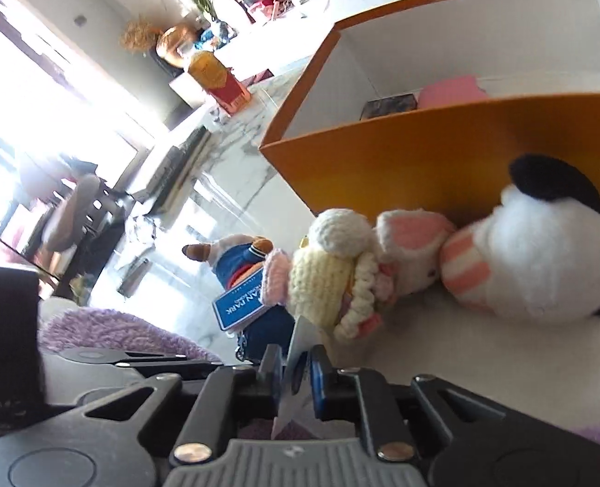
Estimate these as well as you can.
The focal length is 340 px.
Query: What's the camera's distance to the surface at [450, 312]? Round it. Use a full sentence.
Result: The range from the camera to the surface at [450, 312] is 22 centimeters.
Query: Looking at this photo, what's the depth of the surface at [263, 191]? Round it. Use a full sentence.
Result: The camera is separated from the surface at [263, 191] by 48 centimeters.
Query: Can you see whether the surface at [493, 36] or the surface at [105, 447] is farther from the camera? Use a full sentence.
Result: From the camera's viewpoint, the farther of the surface at [493, 36] and the surface at [105, 447] is the surface at [493, 36].
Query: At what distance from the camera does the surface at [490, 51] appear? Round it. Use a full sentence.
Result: In this image, the depth of the surface at [490, 51] is roughly 33 centimeters.
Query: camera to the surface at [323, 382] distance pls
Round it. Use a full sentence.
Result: In camera coordinates, the surface at [323, 382] has a depth of 9 centimeters.
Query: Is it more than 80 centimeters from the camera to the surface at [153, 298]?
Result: no
